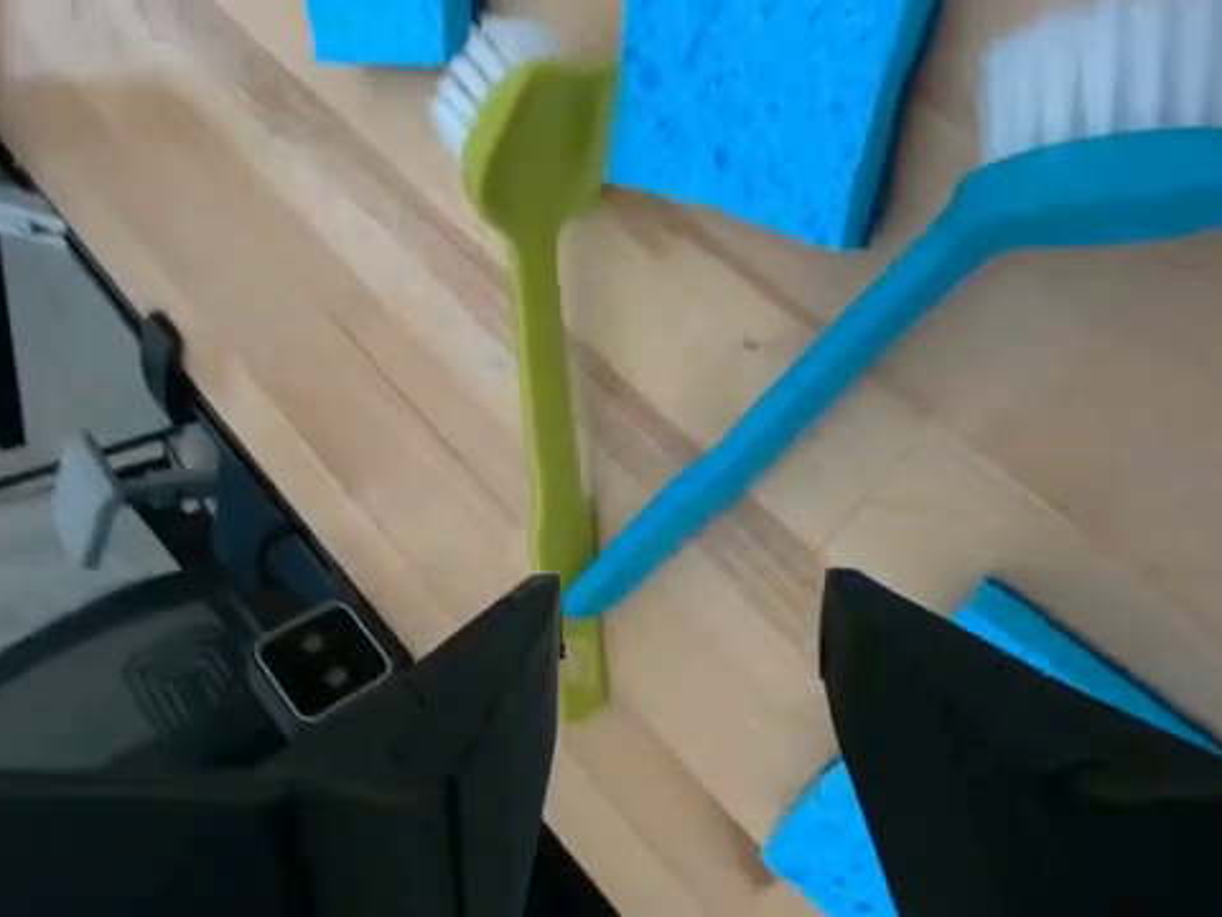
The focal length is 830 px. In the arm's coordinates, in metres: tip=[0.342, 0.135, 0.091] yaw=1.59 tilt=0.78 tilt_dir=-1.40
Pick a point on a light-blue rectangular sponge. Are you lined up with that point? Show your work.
Light-blue rectangular sponge: at (818, 849)
Where the gripper would land, going straight down: (950, 424)
Error right in the image ≈ -0.003 m
Error up in the image ≈ -0.109 m
Image right, in the arm's axes = (cos(yaw), sin(yaw)) = (cos(1.59), sin(1.59)) = (-0.019, 1.000)
Image up, in the arm's axes = (-sin(yaw), cos(yaw)) = (-1.000, -0.019)
Move = error right × image right + error up × image up = -0.003 × (-0.019, 1.000) + (-0.109) × (-1.000, -0.019) = (0.109, -0.001) m
Goal = tip + move = (0.342, 0.135) + (0.109, -0.001) = (0.451, 0.134) m
Length of the move = √(0.109² + (-0.001)²) = 0.109 m
Lined up (within 0.02 m)? 0.109 ≥ 0.02, so no
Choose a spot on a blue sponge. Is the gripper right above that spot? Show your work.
Blue sponge: at (762, 85)
Where the gripper would land, going straight down: (950, 424)
Error right in the image ≈ -0.039 m
Error up in the image ≈ 0.061 m
Image right, in the arm's axes = (cos(yaw), sin(yaw)) = (cos(1.59), sin(1.59)) = (-0.019, 1.000)
Image up, in the arm's axes = (-sin(yaw), cos(yaw)) = (-1.000, -0.019)
Move = error right × image right + error up × image up = -0.039 × (-0.019, 1.000) + 0.061 × (-1.000, -0.019) = (-0.060, -0.040) m
Goal = tip + move = (0.342, 0.135) + (-0.060, -0.040) = (0.282, 0.095) m
Length of the move = √((-0.060)² + (-0.040)²) = 0.072 m
Lined up (within 0.02 m)? 0.072 ≥ 0.02, so no
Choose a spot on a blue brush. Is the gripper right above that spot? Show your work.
Blue brush: at (1136, 156)
Where the gripper would land, going straight down: (950, 424)
Error right in the image ≈ 0.027 m
Error up in the image ≈ 0.054 m
Image right, in the arm's axes = (cos(yaw), sin(yaw)) = (cos(1.59), sin(1.59)) = (-0.019, 1.000)
Image up, in the arm's axes = (-sin(yaw), cos(yaw)) = (-1.000, -0.019)
Move = error right × image right + error up × image up = 0.027 × (-0.019, 1.000) + 0.054 × (-1.000, -0.019) = (-0.055, 0.026) m
Goal = tip + move = (0.342, 0.135) + (-0.055, 0.026) = (0.287, 0.161) m
Length of the move = √((-0.055)² + 0.026²) = 0.061 m
Lined up (within 0.02 m)? 0.061 ≥ 0.02, so no
